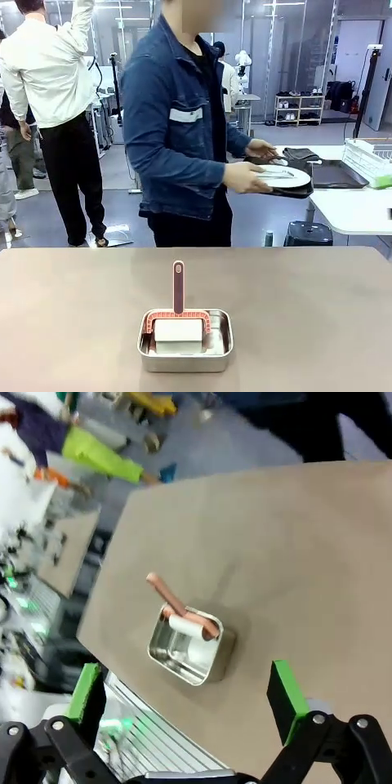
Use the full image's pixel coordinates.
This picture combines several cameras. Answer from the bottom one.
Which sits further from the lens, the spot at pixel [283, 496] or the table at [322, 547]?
spot at pixel [283, 496]
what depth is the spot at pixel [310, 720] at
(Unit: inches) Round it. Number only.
4
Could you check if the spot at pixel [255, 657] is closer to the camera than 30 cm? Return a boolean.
False
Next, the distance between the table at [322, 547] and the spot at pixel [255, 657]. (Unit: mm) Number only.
219
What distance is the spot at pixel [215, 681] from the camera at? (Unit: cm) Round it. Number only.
52
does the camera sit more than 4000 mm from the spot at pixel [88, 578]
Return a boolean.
False
